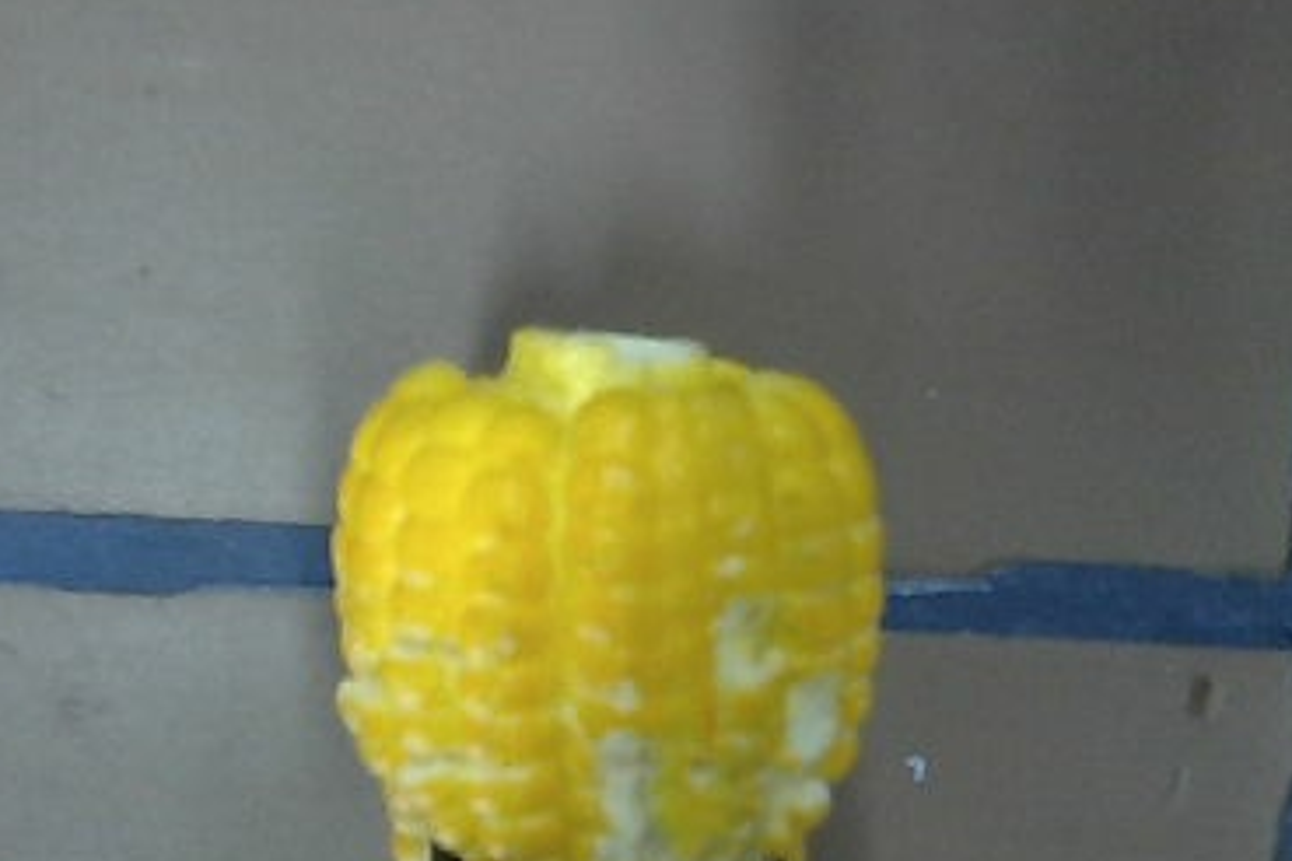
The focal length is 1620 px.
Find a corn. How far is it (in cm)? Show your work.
Location: (610, 593)
Edges: (365, 757), (852, 757)
Apparent size = 852 − 365 = 487 px
Real size ≈ 4.2 cm
Depth = focal length × real size / apparent size = 1620 × 4.2 / 487 = 14.0 cm
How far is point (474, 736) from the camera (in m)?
0.133
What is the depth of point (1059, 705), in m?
0.207
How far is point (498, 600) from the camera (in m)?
0.133
